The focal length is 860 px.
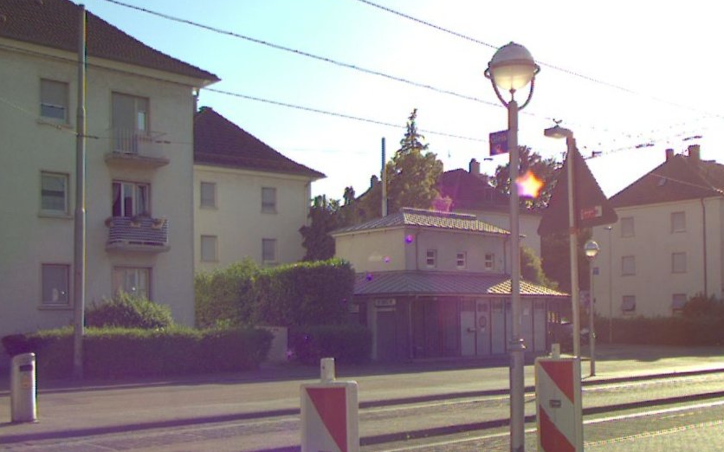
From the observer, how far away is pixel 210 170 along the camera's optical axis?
48423 mm

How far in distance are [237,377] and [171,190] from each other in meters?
8.69

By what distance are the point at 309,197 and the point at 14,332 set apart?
27.8 m

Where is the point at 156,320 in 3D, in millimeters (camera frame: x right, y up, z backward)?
(-6363, -2816, -26144)

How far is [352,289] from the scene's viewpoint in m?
31.8

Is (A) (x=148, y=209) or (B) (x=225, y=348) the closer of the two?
(B) (x=225, y=348)

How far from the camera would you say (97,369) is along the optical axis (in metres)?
23.6

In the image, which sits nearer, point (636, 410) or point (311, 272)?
point (636, 410)

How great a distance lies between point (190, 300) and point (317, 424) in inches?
765

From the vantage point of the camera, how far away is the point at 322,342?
29568mm

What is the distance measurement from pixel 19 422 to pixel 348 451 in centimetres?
577

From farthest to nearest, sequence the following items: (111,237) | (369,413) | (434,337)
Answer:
(434,337)
(111,237)
(369,413)

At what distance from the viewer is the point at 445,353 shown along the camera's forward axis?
33840mm

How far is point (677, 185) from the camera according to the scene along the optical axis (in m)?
65.1

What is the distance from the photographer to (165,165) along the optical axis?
30.6 meters

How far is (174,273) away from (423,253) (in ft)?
36.1

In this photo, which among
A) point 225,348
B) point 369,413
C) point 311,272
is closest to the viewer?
point 369,413

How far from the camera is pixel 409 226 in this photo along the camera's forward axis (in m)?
35.8

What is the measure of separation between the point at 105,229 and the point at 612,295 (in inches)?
1893

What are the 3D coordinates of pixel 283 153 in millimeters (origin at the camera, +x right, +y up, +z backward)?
(-4796, 4178, -52679)

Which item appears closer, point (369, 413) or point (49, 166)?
point (369, 413)

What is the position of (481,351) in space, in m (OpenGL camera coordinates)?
(4.91, -5.01, -35.39)

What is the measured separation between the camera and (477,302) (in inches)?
1398
